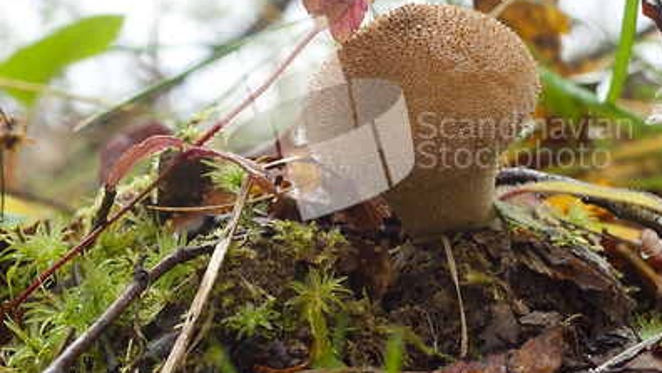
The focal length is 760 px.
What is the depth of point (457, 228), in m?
0.173
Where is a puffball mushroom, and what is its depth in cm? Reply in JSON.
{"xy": [440, 109], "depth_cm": 15.1}
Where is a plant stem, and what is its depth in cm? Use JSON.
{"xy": [258, 89], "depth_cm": 17.4}
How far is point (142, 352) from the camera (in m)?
0.143
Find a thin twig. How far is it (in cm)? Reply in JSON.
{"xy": [194, 311], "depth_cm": 13.9}
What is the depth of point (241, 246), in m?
0.155
